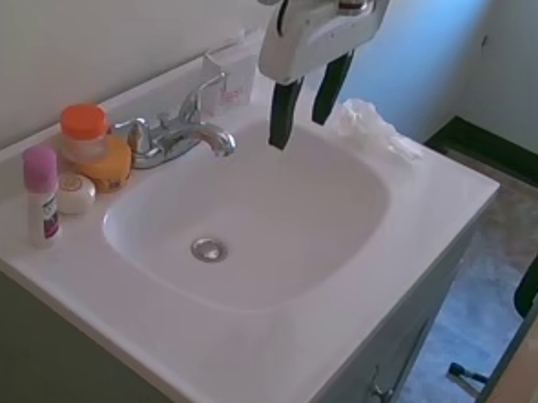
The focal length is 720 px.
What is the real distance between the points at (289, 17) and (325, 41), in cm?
7.0
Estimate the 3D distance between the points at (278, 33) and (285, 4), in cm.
3.2
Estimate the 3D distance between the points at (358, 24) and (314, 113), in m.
0.13
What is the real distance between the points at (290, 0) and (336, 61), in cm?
16.8
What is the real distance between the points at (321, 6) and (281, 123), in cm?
14.0
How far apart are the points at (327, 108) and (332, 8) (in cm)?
16.4
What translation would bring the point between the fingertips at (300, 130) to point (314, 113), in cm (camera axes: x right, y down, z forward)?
2.0, -2.4, 2.6
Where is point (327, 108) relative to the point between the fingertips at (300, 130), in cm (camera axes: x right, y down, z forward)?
3.3, -2.8, 1.2
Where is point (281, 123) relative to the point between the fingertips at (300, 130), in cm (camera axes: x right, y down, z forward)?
-2.5, 0.1, -5.5
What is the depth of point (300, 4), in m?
0.67
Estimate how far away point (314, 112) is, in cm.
86.0
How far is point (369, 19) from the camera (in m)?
0.79
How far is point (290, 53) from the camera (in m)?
0.68
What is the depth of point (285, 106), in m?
0.76
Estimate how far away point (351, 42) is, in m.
0.78
